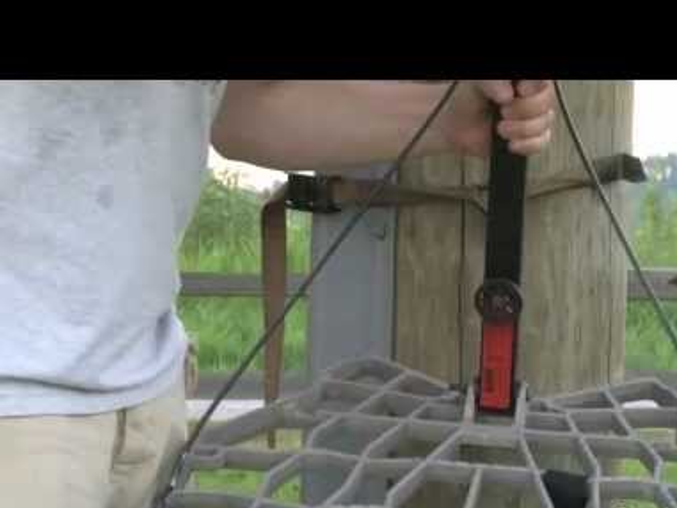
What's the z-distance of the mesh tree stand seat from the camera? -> approximately 4.6 feet
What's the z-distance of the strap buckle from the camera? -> approximately 5.4 feet
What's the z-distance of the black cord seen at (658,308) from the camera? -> approximately 4.6 feet
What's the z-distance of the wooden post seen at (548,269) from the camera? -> approximately 5.4 feet
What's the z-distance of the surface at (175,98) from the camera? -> approximately 4.5 feet
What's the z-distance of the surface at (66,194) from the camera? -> approximately 4.4 feet
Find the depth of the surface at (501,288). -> approximately 4.8 feet
